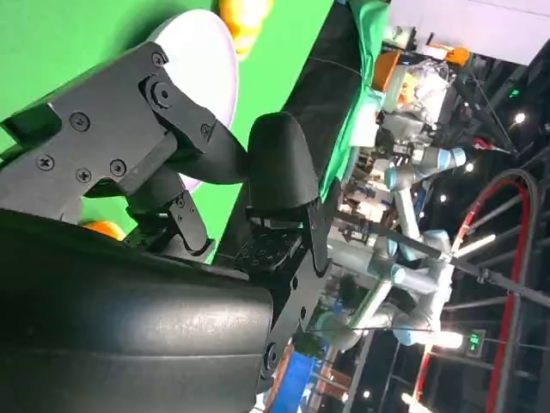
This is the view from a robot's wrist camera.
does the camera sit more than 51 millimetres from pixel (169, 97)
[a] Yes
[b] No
a
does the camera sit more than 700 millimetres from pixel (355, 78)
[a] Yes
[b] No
a
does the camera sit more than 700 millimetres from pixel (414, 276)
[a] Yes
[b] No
a
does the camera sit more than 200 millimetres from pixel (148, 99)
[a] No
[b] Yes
a
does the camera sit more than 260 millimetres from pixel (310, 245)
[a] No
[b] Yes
a
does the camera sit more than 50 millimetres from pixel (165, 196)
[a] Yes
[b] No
a
